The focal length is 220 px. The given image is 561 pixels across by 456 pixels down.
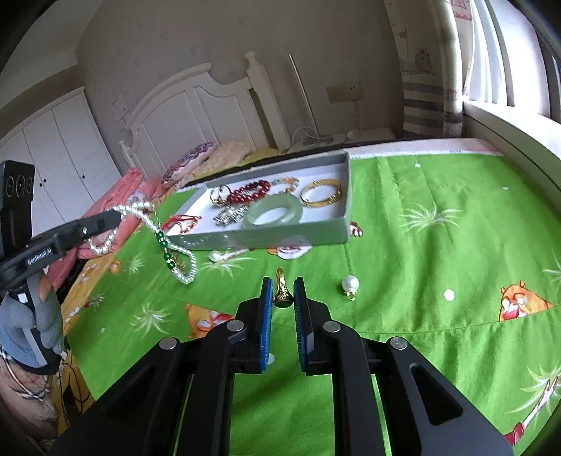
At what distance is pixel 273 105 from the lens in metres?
0.951

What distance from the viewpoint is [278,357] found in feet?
0.457

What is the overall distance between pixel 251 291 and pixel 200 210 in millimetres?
244

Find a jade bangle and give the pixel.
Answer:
(272, 212)

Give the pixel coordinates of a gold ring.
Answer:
(282, 291)

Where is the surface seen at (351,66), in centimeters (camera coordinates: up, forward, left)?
(75.7, 73.4, -31.7)

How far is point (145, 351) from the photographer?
17.3 cm

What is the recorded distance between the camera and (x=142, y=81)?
3.382 ft

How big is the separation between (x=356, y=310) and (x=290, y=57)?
3.336ft

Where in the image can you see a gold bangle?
[321, 193]

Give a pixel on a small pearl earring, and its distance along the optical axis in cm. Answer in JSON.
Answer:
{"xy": [219, 257], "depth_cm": 25.4}

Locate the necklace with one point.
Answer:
(168, 246)

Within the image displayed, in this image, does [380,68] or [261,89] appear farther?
[261,89]

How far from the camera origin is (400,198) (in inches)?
9.05

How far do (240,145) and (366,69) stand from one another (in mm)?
776

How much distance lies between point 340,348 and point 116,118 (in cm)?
224.8

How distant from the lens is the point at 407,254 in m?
0.167

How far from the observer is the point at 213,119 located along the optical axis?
3.630 ft

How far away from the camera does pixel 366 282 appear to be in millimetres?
165

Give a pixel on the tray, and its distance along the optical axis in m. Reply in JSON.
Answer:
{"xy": [267, 239], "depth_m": 0.231}

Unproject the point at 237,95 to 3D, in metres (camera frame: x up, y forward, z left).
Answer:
(0.724, 0.970, 0.239)

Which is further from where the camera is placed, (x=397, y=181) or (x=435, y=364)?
(x=397, y=181)

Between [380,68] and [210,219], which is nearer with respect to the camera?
[210,219]
